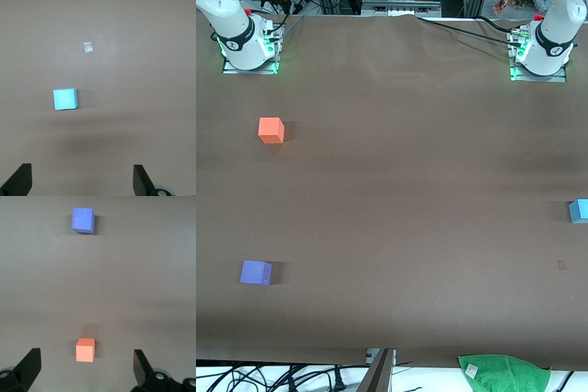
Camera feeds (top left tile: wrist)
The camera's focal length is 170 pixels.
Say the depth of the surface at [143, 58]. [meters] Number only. 0.576
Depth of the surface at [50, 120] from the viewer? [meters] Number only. 0.595
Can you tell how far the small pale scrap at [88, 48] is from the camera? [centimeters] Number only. 56.7
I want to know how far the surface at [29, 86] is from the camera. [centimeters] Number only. 57.8
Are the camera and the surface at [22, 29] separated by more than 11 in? Yes.
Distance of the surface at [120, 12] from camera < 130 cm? Yes.
